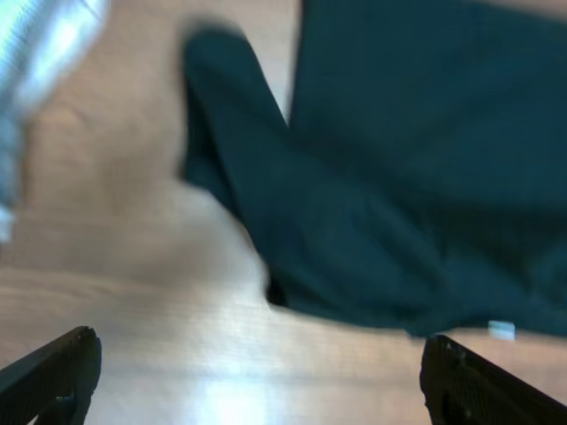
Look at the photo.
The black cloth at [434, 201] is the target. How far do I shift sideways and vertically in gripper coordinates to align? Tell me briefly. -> It's 15.0 centimeters to the right and 6.7 centimeters down.
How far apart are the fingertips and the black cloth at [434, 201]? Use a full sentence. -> The straight-line distance between the gripper tips and the black cloth is 28.8 centimeters.
